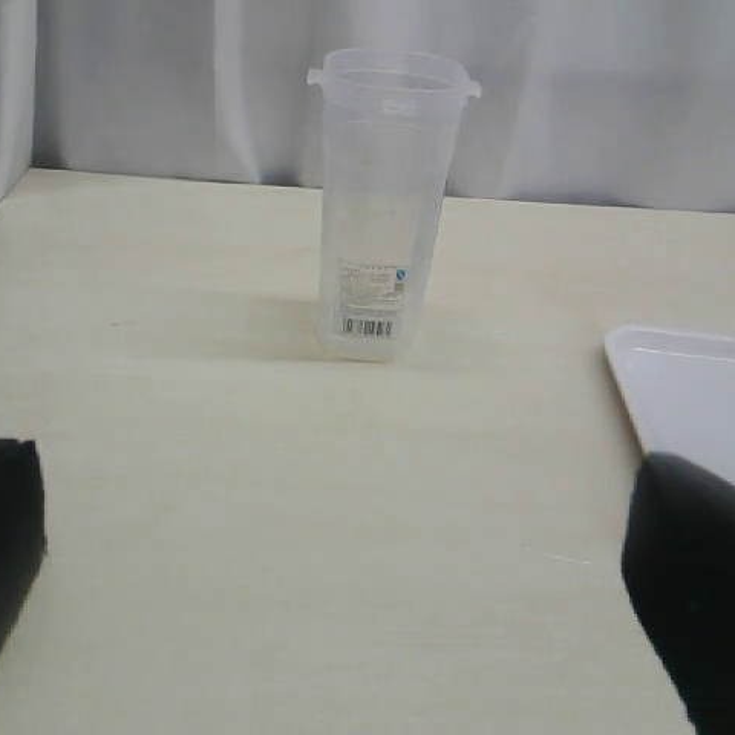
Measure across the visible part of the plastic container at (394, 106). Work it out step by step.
Actual size ≈ 17.7 cm
Edges: (394, 52), (394, 357)
Apparent size = 357 − 52 = 305 px
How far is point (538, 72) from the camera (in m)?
0.628
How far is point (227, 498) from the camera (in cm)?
36.1
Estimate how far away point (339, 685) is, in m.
0.287
